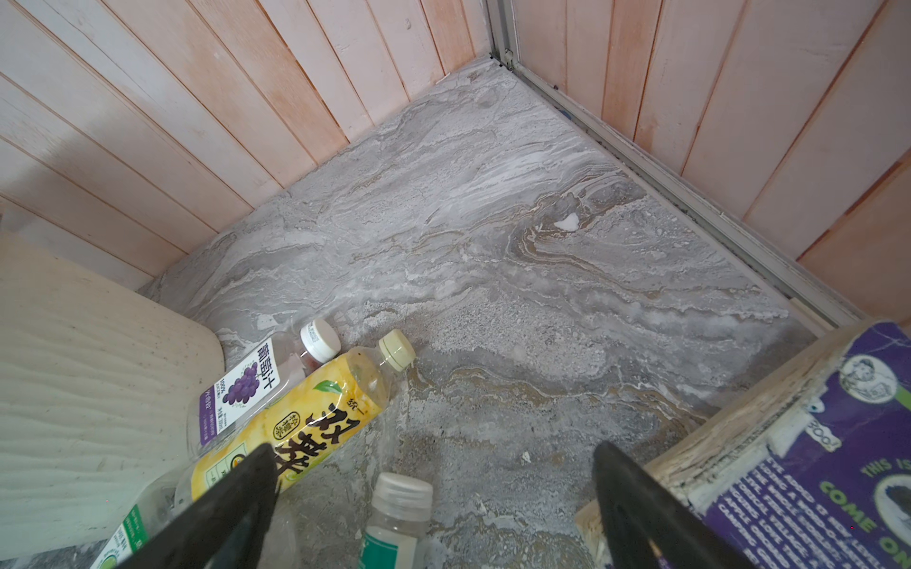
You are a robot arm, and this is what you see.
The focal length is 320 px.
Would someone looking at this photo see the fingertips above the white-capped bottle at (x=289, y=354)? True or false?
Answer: false
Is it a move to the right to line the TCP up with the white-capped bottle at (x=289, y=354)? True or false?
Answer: false
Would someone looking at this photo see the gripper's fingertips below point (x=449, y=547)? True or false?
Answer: false
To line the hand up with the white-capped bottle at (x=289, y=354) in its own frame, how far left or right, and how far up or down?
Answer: 5.2 in left, then 4.2 in down
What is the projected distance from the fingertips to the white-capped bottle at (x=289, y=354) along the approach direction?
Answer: around 7.0 in
